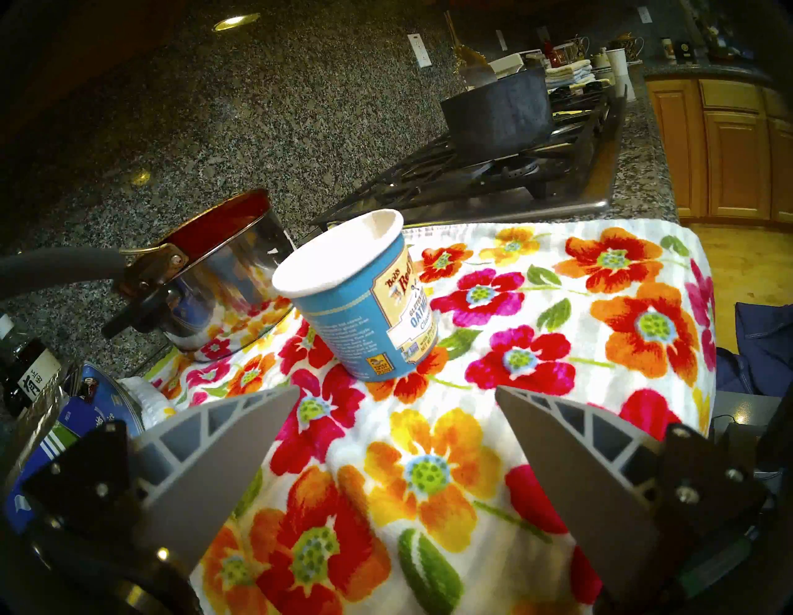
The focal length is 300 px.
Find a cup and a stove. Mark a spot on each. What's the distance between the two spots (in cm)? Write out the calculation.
Cup: at (351, 280), depth ≈ 14.5 cm
Stove: at (562, 178), depth ≈ 27.6 cm
Offset across the image ≈ 21.7 cm
Depth offset = 27.6 − 14.5 = 13.1 cm
Distance = √(offset across the image² + depth offset²) = √(21.7² + 13.1²) = 25.3 cm
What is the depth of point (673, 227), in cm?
18.9
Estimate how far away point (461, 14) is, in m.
1.03
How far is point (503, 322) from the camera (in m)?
0.19
